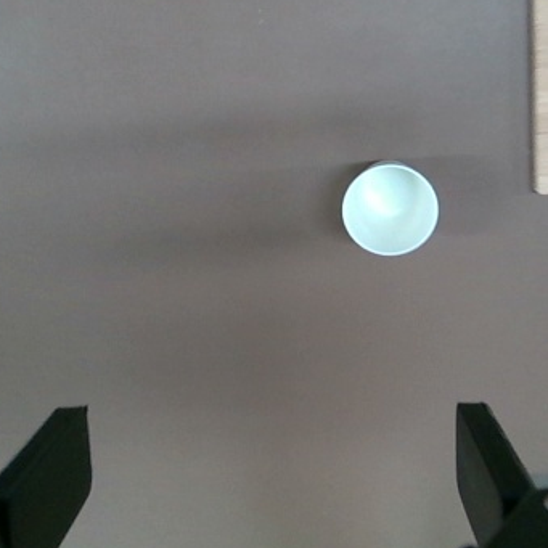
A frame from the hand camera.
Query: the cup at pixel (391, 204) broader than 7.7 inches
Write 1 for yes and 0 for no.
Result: 0
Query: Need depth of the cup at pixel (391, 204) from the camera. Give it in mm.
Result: 566
